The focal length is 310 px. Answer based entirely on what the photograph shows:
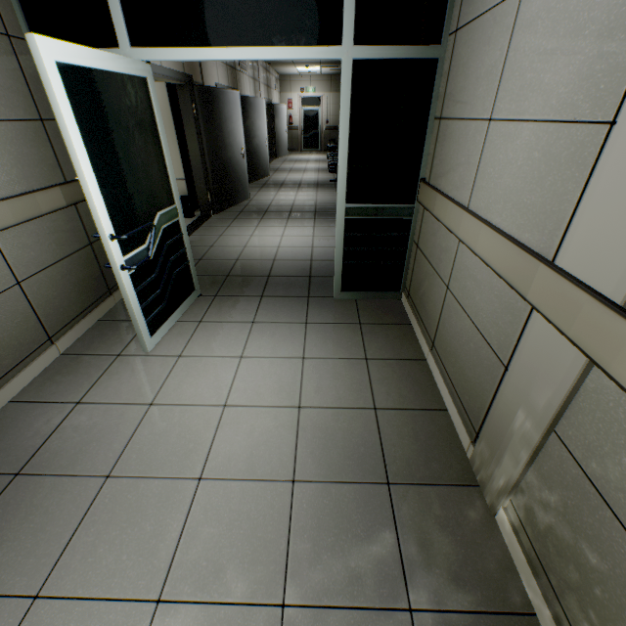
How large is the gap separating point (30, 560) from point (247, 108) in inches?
365

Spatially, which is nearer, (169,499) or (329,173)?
(169,499)

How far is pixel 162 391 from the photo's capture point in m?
2.21

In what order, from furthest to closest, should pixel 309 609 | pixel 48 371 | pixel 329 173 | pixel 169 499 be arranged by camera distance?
1. pixel 329 173
2. pixel 48 371
3. pixel 169 499
4. pixel 309 609

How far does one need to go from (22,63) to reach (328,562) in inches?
144

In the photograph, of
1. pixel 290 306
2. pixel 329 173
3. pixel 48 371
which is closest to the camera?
pixel 48 371

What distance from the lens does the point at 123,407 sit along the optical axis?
2088 millimetres

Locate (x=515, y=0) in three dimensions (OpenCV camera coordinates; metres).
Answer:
(0.92, -1.41, 1.41)

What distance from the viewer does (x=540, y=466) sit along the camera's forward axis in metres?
1.23

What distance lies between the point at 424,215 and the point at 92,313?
10.2 ft

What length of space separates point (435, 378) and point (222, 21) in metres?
2.94

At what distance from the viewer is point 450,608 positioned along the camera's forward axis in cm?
123

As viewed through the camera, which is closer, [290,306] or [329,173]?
[290,306]

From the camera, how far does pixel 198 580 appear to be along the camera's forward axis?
4.29ft

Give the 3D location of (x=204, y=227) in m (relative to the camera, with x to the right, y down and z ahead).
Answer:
(-1.88, -1.49, 5.45)

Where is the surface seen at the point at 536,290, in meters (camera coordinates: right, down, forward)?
(0.85, -0.09, 1.19)

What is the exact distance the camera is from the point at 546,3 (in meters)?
1.22

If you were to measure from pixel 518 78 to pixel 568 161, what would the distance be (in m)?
0.58

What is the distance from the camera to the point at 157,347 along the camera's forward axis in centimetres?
262

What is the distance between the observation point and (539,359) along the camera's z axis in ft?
3.94

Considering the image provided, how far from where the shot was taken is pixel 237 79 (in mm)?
7746

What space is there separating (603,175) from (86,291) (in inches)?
138

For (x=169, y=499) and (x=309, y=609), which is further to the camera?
(x=169, y=499)
